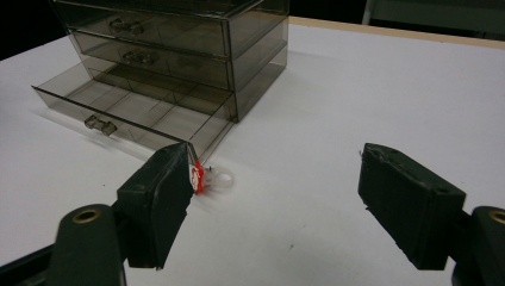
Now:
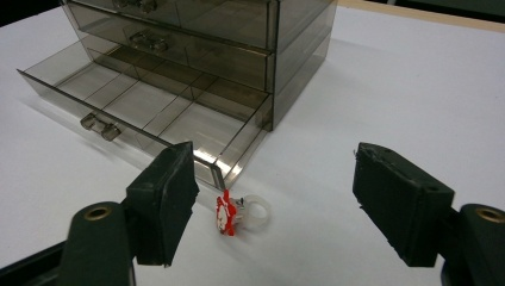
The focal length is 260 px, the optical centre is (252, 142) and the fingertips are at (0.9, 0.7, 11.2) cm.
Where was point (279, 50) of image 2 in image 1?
[233, 58]
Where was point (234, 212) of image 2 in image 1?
[202, 174]
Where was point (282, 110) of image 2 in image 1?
[247, 106]
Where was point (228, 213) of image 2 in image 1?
[198, 176]
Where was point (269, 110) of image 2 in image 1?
[234, 105]
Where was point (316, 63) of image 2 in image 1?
[276, 70]
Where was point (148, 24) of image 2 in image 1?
[138, 45]
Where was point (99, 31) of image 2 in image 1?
[99, 53]
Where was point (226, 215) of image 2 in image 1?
[197, 177]
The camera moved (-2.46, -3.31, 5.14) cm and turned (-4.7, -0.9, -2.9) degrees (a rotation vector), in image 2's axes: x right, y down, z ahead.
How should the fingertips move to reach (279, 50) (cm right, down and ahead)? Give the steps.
In image 1: (233, 58)
Lens distortion: small
With the camera's turn undone = (233, 58) rotated by (4.7, 0.9, 2.9) degrees = (242, 33)
Shift in x = 242 - 279 = -37 px
Pixels from centre = 242 - 252 = -10 px
Depth = (focal length * move right - pixels from centre * move ahead) / shift = (260 * (-2.46) - (-10) * 5.14) / (-37) = (-639.6 - (-51.4)) / (-37) = -588.2 / (-37) = 15.9 cm
Right of the camera = (x - centre x) * depth / focal length = (279 - 252) * 15.9 / 260 = 1.7 cm
Down from the camera = (y - centre y) * depth / focal length = (50 - 142) * 15.9 / 260 = -5.6 cm
From the fingertips = (right, down, depth) - fingertips = (1.7, -5.6, 15.9) - (0.9, 0.7, 11.2) = (0.8, -6.3, 4.7) cm
Between the fingers? no
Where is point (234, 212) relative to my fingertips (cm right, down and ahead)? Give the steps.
In image 1: (202, 174)
Lens distortion: small
With the camera's turn undone = (202, 174) rotated by (4.7, 0.9, 2.9) degrees = (206, 150)
Shift in y = 150 - 212 = -62 px
Pixels from centre = 150 - 142 = 8 px
Depth = (focal length * move down - pixels from centre * move ahead) / shift = (260 * (-3.31) - 8 * 5.14) / (-62) = (-860.6 - 41.12) / (-62) = -901.72 / (-62) = 14.5 cm
Right of the camera = (x - centre x) * depth / focal length = (234 - 252) * 14.5 / 260 = -1.0 cm
Down from the camera = (y - centre y) * depth / focal length = (212 - 142) * 14.5 / 260 = 3.9 cm
From the fingertips = (right, down, depth) - fingertips = (-1.0, 3.9, 14.5) - (0.9, 0.7, 11.2) = (-1.9, 3.2, 3.3) cm
Between the fingers? no
